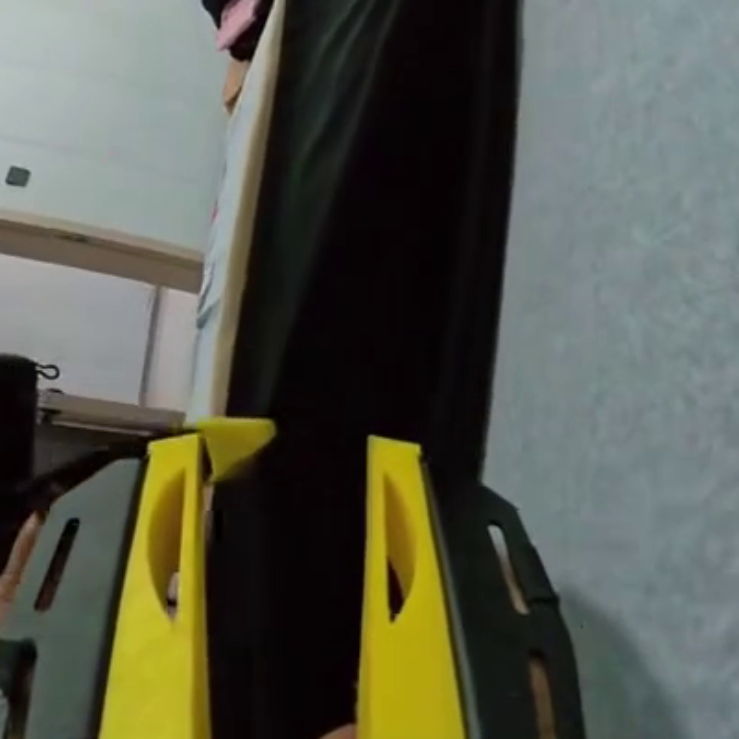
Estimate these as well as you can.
**Question:** Please tell me the depth of the surface at (128, 69) as seen from the camera.
**Answer:** roughly 3.39 m

**Question:** Which one is farther, camera-wise: the surface at (469, 406) or the surface at (21, 190)?
**Answer:** the surface at (21, 190)

**Question:** In three-dimensional space, how far apart are the surface at (128, 69) and the surface at (575, 362)?
**Answer:** roughly 4.30 m

**Question:** Estimate how far the surface at (469, 406) lies from the surface at (37, 281) in the physical scene.
**Answer:** roughly 3.89 m

